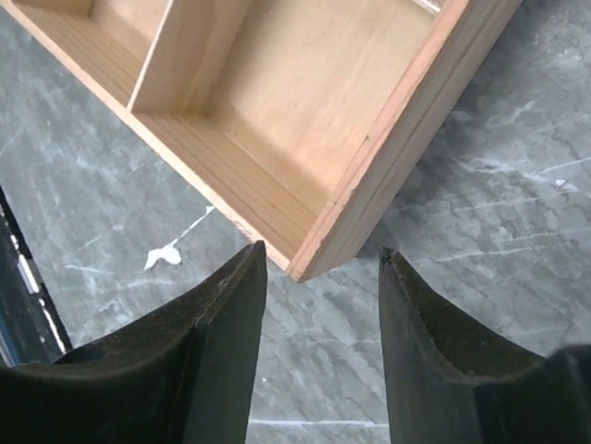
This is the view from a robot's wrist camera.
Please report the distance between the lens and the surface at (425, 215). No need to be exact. 23 cm
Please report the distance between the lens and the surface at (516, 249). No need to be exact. 21 cm
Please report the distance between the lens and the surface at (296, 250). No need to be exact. 21 cm
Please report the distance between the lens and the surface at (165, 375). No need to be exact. 7 cm
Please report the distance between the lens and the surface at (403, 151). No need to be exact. 20 cm
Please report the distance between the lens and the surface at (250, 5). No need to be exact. 25 cm
